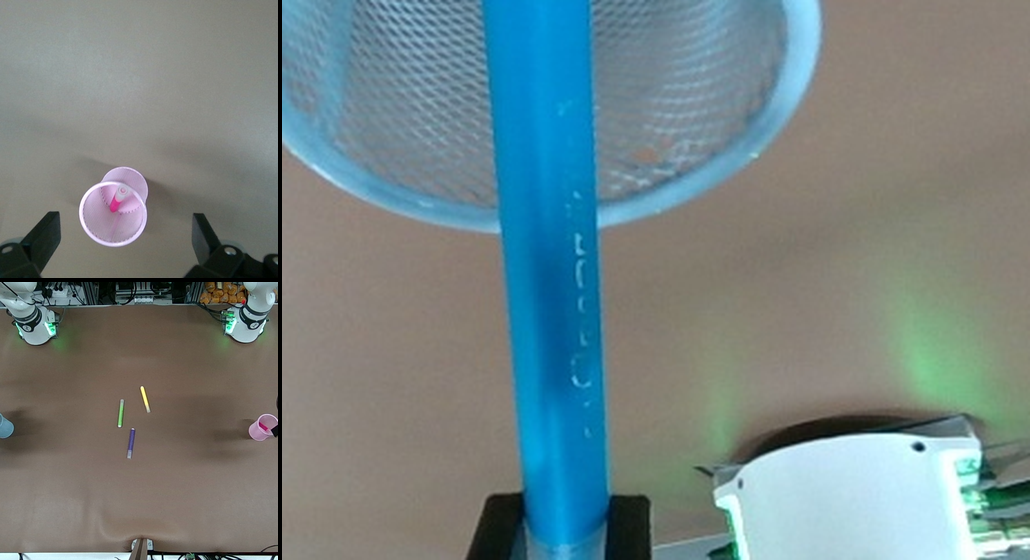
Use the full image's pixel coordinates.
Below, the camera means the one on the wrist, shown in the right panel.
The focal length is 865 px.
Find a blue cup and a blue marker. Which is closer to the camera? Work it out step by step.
Blue cup: pixel (418, 159), depth ≈ 16.7 cm
Blue marker: pixel (550, 337), depth ≈ 13.6 cm
Comparison: 13.6 < 16.7
Closer to the camera: blue marker
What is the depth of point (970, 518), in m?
0.596
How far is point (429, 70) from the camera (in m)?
0.176
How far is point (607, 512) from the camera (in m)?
0.150
